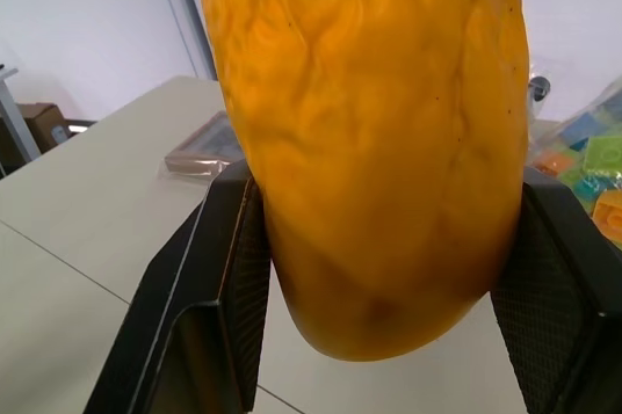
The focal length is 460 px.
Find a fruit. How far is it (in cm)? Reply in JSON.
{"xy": [368, 108], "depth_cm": 5.9}
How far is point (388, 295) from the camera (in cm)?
6.8
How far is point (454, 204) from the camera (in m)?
0.06
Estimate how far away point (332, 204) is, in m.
0.06
